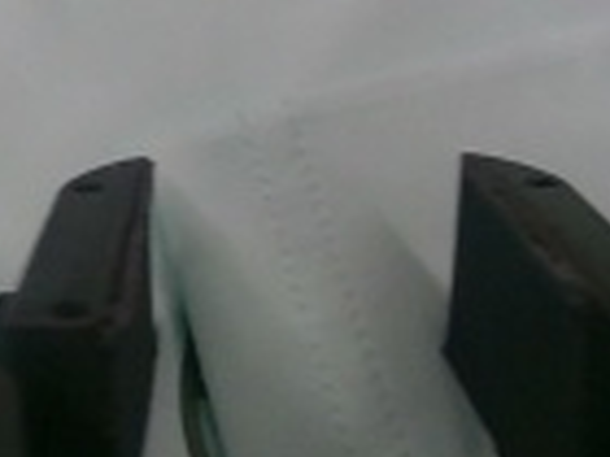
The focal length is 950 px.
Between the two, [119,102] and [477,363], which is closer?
[477,363]

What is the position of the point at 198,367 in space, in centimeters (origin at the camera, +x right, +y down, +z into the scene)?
(-1.1, 1.4, 9.4)

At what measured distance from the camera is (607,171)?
12.6 cm

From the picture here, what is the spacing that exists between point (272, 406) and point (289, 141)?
4.3cm

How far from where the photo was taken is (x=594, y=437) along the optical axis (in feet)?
0.24

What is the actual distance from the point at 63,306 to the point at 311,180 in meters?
0.06

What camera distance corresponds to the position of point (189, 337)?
96 millimetres

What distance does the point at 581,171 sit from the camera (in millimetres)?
123

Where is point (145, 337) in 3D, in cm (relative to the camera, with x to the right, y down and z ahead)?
(-1.4, 0.9, 8.1)

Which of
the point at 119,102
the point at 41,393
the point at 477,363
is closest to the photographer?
the point at 41,393

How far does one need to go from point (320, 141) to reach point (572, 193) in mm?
44

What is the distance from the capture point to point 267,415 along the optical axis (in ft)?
0.30

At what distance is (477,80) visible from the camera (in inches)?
5.16

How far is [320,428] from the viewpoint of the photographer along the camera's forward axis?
0.09 metres

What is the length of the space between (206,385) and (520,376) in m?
0.03

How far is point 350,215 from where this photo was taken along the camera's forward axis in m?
0.10

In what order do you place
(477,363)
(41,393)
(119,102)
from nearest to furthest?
(41,393) → (477,363) → (119,102)

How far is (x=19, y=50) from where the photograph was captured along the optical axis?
5.00 inches

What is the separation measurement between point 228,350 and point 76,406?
0.088 feet

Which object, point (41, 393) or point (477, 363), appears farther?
point (477, 363)

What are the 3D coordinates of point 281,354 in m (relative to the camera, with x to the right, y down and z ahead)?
(-0.003, 0.012, 0.094)

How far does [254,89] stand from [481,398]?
0.185ft

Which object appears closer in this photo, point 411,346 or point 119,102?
point 411,346
